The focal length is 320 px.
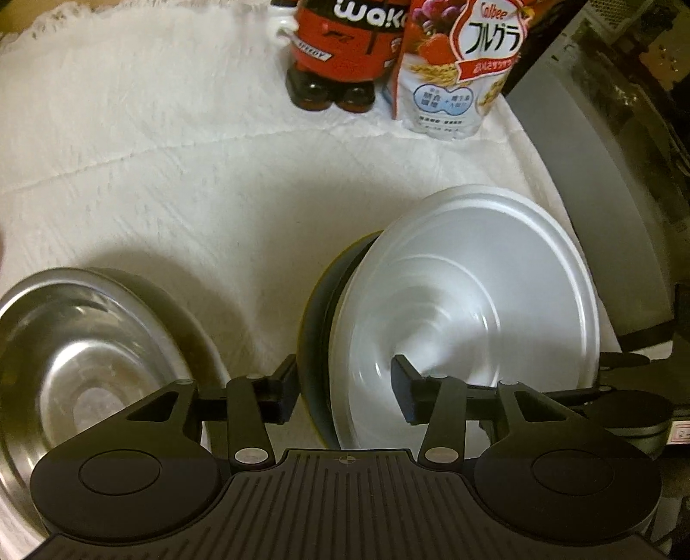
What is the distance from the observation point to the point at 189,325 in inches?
6.30

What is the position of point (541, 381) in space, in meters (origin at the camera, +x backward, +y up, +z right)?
(-0.156, -0.056, 0.110)

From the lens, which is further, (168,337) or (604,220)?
(604,220)

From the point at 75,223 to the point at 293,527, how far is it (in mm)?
265

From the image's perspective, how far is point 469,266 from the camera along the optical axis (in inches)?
6.85

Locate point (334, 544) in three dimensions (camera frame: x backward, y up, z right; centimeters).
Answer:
(-3.9, -4.1, -0.2)

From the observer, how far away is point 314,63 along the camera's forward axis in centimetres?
22.8

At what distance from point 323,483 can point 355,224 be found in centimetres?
21.9

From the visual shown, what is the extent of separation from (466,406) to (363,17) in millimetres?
253

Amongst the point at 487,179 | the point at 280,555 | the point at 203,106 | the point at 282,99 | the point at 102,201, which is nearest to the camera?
the point at 280,555

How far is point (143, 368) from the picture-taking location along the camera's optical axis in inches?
6.55

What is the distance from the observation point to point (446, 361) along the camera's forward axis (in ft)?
0.61

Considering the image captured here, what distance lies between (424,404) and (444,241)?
9.0cm

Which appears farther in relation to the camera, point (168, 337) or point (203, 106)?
point (203, 106)

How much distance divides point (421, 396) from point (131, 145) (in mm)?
283

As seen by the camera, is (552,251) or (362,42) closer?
(552,251)

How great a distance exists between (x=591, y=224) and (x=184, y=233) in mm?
388

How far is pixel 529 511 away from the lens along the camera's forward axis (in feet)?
0.13

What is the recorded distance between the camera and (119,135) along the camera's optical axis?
8.15 inches

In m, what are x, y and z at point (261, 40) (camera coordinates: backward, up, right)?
(-0.252, 0.248, -0.089)

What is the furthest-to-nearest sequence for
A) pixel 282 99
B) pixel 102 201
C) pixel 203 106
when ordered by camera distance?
1. pixel 282 99
2. pixel 203 106
3. pixel 102 201

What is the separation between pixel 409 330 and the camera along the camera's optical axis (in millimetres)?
182

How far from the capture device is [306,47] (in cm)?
21.4
